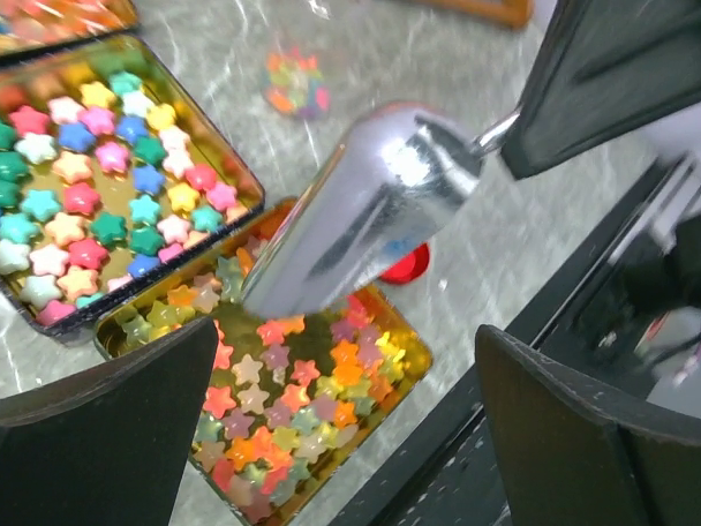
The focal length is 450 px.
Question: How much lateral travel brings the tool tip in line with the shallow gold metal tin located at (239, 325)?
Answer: Left 8.8cm.

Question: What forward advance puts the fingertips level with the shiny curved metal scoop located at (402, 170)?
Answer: 4.2cm.

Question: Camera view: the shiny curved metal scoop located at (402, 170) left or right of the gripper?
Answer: Right.

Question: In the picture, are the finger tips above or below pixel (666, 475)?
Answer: Above.

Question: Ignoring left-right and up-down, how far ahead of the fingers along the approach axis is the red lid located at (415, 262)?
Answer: 20.1cm.

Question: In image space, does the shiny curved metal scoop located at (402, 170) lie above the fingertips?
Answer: Yes.

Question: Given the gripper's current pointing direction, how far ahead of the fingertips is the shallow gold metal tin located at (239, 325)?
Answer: 10.8cm.

